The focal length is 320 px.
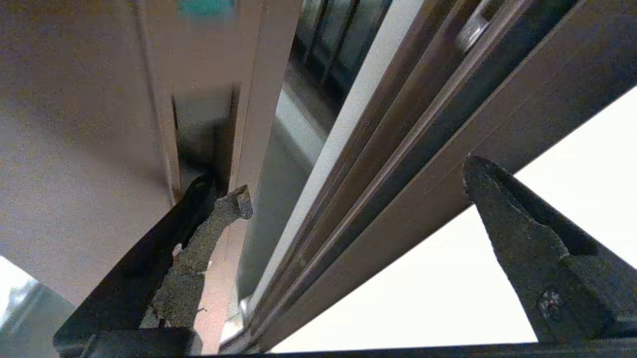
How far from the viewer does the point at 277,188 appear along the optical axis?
1.401m

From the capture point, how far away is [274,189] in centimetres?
139.2

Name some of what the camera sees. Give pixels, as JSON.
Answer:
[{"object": "jamb rails", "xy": [398, 148]}]
